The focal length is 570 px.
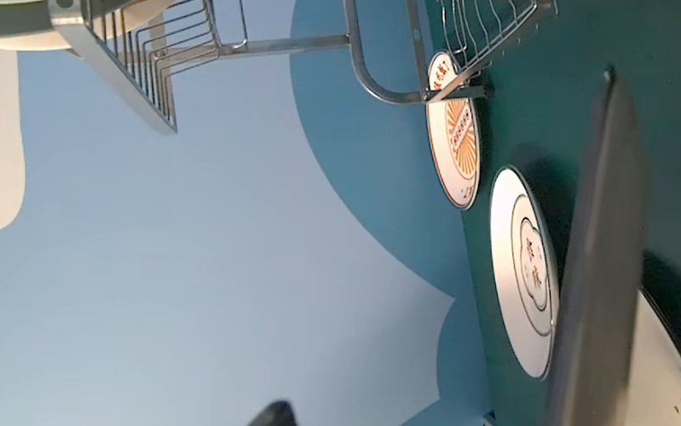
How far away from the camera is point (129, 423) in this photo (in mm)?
848

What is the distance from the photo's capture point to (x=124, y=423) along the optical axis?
848mm

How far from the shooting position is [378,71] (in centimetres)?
87.1

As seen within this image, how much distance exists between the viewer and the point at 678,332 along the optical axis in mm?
374

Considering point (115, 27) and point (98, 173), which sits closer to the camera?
point (115, 27)

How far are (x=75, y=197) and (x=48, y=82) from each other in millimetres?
137

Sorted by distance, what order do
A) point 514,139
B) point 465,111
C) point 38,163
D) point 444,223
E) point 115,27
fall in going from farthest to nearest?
point 444,223, point 38,163, point 465,111, point 514,139, point 115,27

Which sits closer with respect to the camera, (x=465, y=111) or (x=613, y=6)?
(x=613, y=6)

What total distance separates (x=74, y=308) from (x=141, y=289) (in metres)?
0.068

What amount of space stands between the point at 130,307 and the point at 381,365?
1.053ft

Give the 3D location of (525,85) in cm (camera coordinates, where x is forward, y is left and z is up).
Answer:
(55.2, -18.5, 12.0)

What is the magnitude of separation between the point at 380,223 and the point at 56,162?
397 millimetres

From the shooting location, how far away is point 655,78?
0.340 meters

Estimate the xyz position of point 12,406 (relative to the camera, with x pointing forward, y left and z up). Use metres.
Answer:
(0.836, 0.338, -0.188)

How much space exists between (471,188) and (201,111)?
0.377 m

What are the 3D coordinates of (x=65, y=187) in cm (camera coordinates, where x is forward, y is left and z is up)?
(83.6, 31.1, 4.1)

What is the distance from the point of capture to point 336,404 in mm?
875

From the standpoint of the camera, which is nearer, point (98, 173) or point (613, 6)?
point (613, 6)

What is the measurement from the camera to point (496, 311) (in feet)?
2.562

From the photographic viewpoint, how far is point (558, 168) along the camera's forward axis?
0.511 metres

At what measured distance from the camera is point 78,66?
834 mm

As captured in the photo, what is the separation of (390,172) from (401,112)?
0.087 m

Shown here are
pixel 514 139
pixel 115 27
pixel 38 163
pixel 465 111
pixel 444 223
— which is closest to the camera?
pixel 115 27
